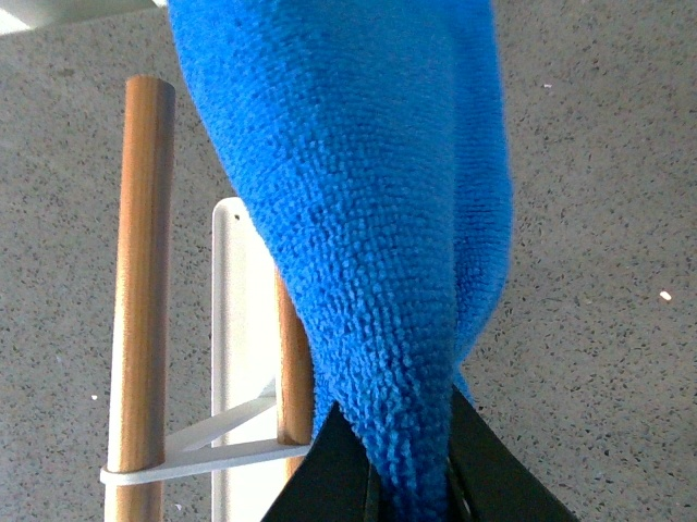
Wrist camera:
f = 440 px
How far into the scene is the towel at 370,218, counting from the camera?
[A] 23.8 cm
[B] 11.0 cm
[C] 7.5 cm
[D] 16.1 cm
C

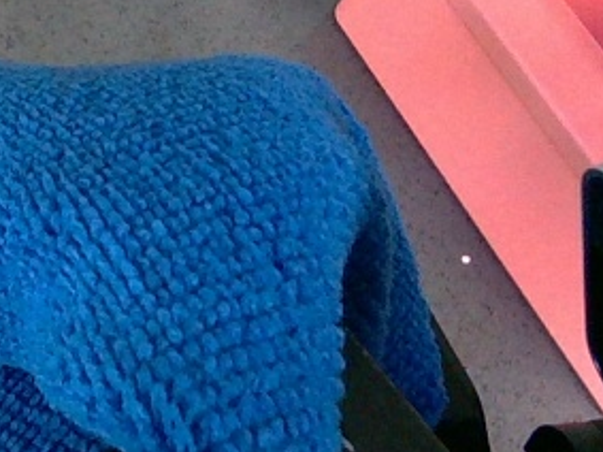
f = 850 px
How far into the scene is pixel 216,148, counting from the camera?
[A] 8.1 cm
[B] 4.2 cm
A

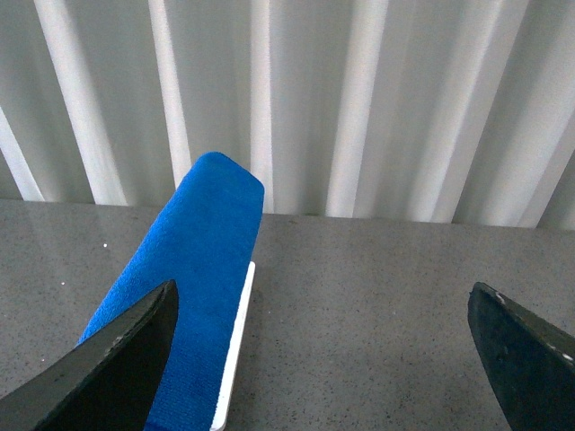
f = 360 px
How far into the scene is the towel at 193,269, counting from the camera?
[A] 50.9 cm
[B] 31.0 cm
B

